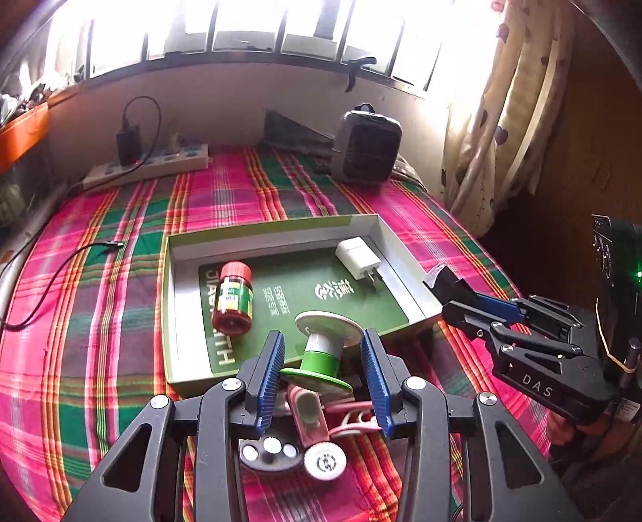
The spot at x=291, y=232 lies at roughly 0.261 meters from the camera.
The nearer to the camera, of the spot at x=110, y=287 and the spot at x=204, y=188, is the spot at x=110, y=287.
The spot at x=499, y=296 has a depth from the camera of 0.298 meters.
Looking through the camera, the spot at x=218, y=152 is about 0.431 meters away.
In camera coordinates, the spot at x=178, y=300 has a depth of 0.197 meters.
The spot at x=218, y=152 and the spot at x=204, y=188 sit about 0.157 meters from each other.
